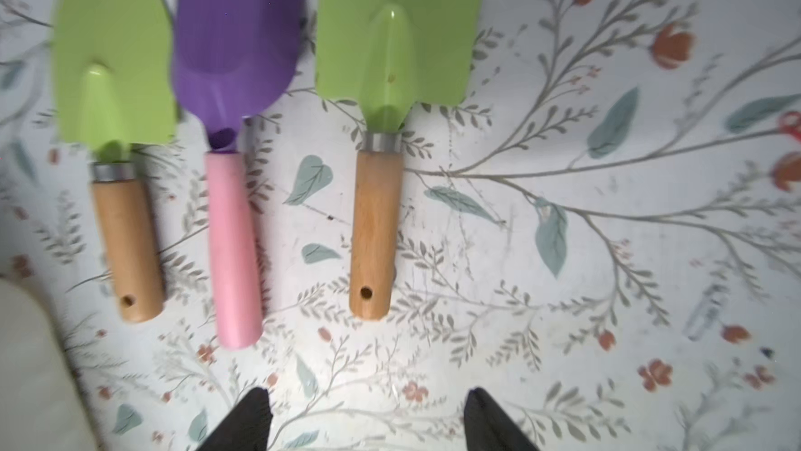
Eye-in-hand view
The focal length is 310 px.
> How far are you from the purple scoop at 235,36? Measure from the fingertips.
1) 11.1 inches 2) 5.8 inches
2
